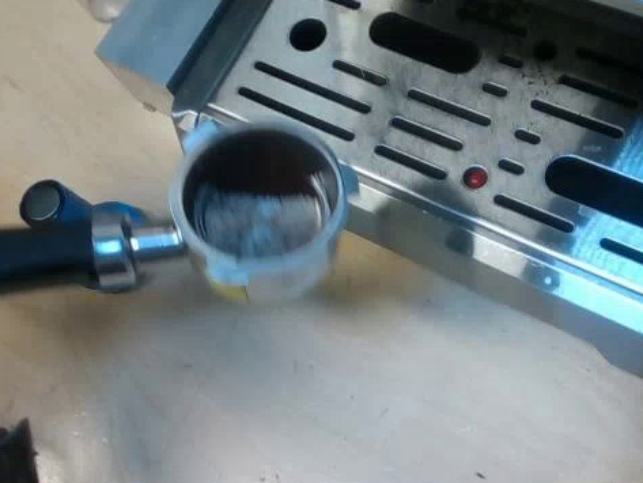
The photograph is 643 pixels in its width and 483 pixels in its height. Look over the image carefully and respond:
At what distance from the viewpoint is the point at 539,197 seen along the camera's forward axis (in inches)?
14.14

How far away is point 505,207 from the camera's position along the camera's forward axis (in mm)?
364

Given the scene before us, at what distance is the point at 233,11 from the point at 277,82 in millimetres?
56

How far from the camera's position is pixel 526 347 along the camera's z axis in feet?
1.292

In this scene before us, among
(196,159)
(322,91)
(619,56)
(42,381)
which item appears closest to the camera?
(196,159)

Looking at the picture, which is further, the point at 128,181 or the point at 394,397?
the point at 128,181

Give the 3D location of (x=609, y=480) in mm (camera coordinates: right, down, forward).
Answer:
(128, 107, 364)

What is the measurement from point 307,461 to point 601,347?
0.149 metres

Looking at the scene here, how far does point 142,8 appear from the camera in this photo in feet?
1.505

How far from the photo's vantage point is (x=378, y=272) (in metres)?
0.426

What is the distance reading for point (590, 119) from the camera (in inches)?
14.42

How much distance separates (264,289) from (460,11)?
0.180 meters

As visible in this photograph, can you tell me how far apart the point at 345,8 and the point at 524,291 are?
16.7 cm

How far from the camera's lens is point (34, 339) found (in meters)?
0.465

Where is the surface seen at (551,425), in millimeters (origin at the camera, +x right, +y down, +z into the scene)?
(106, 85, 379)

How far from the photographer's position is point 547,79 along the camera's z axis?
37.8 cm

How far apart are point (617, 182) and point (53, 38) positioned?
36.0 cm

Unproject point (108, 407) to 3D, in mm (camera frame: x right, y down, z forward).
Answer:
(-112, 87, 439)

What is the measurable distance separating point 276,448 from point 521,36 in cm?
22.9

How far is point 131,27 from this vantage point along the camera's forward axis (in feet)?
1.496

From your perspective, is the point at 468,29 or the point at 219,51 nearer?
the point at 468,29

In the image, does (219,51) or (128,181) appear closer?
(219,51)

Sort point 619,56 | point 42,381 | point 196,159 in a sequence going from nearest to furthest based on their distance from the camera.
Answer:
point 196,159
point 619,56
point 42,381
